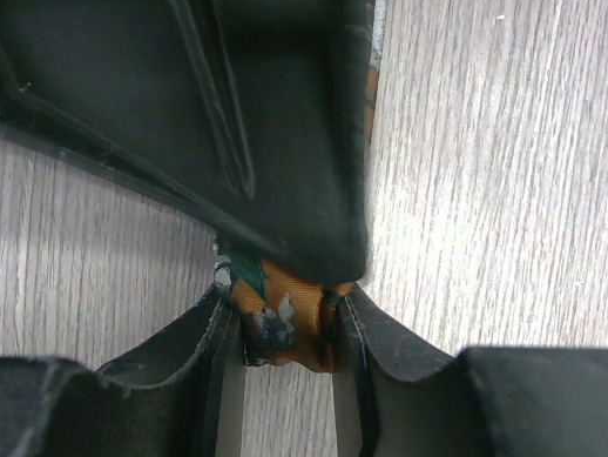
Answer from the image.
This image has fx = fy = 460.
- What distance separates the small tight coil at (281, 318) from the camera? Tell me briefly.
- 4.3 inches or so.
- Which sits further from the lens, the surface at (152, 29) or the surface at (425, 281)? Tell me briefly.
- Probably the surface at (425, 281).
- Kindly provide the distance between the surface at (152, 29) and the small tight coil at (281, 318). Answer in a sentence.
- They're about 2.7 inches apart.
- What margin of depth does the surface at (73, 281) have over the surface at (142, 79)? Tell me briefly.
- 3.1 inches.
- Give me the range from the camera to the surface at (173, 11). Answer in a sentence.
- That's 2.6 inches.
